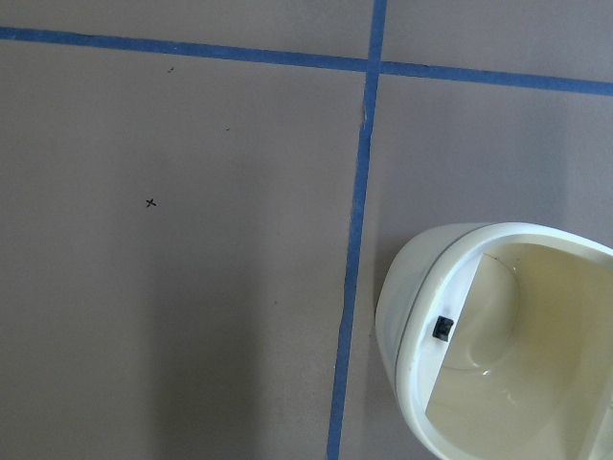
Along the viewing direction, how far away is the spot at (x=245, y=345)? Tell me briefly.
From the viewpoint of this photo, the spot at (x=245, y=345) is 14 inches away.

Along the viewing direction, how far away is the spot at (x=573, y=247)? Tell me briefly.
From the viewpoint of this photo, the spot at (x=573, y=247) is 9 inches away.

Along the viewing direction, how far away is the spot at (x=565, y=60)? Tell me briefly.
From the viewpoint of this photo, the spot at (x=565, y=60) is 14 inches away.

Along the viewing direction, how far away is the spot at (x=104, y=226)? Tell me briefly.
From the viewpoint of this photo, the spot at (x=104, y=226) is 14 inches away.

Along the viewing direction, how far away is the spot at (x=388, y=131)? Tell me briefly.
From the viewpoint of this photo, the spot at (x=388, y=131) is 14 inches away.

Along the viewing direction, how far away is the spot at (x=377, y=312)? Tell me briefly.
From the viewpoint of this photo, the spot at (x=377, y=312) is 14 inches away.

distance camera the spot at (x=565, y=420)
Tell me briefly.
The estimated depth of the spot at (x=565, y=420) from the camera is 11 inches.

